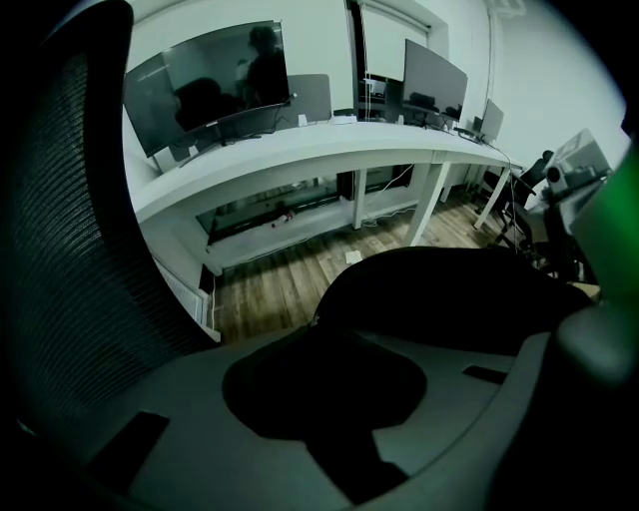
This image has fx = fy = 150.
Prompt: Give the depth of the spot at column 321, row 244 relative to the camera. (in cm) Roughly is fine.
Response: 118 cm

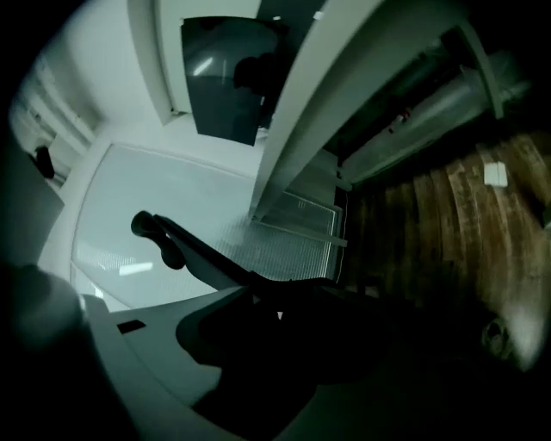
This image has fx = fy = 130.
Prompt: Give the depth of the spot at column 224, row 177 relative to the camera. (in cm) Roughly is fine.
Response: 91 cm

